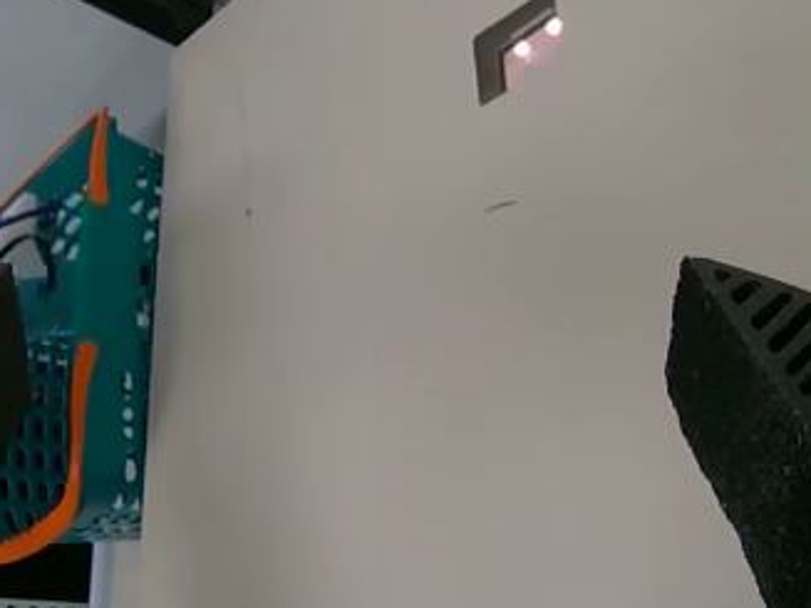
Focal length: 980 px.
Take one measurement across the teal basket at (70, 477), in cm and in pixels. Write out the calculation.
Actual span ≈ 36.2 cm
Edges: (44, 548), (114, 127)
Span in pixels = √((114 - 44)² + (548 - 127)²) = 427 px
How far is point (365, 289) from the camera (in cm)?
61.7
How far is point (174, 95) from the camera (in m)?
0.88
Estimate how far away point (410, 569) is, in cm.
53.0
